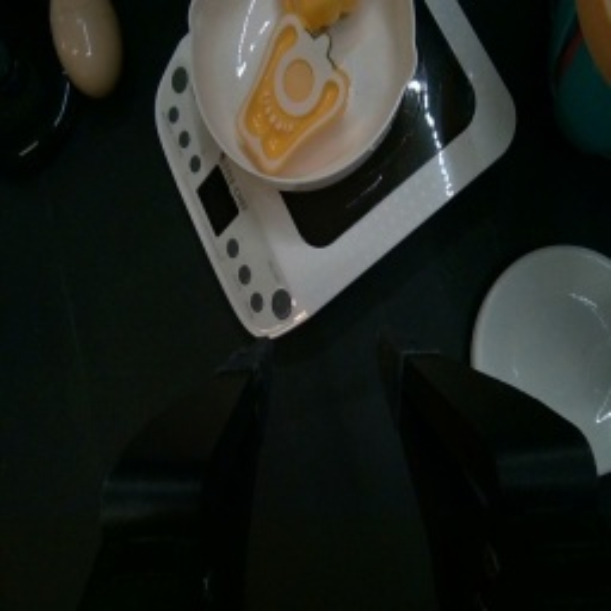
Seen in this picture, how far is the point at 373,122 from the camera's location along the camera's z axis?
0.644 ft

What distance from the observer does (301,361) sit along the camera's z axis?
0.815ft

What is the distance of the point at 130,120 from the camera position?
27.8 cm

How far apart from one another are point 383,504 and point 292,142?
0.566 feet

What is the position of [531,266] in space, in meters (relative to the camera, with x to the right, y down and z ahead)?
(0.133, -0.017, 0.222)

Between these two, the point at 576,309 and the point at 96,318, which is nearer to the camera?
the point at 576,309

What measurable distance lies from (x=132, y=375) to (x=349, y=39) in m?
0.22

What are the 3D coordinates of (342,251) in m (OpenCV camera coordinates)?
(0.020, -0.022, 0.215)

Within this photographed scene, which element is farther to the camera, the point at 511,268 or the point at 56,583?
the point at 56,583

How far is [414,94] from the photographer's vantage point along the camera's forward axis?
0.22 m

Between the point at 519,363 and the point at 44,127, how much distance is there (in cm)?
34.7

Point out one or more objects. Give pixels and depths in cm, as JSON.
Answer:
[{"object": "scale", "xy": [359, 194], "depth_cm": 21.6}]

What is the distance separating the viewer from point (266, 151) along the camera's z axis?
0.664 ft

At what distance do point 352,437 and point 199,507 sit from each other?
0.18 meters

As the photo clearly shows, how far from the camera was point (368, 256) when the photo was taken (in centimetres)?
21.3

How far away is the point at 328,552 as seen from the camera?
0.24m

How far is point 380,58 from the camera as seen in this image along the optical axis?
0.673 feet
